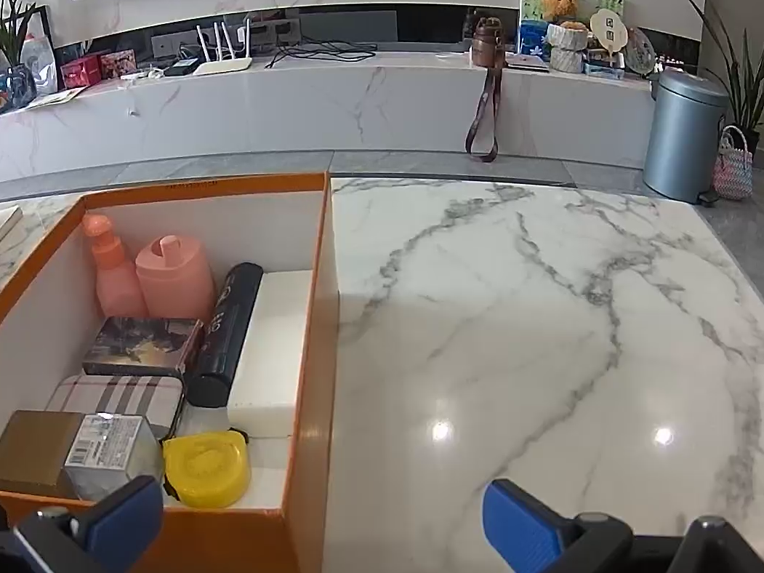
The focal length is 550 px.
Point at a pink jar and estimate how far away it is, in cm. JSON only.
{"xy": [174, 273], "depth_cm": 40.1}
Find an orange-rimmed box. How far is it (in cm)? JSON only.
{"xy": [36, 329], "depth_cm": 34.9}
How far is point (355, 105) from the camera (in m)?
1.64
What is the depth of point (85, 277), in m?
0.42
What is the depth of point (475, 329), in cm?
43.1
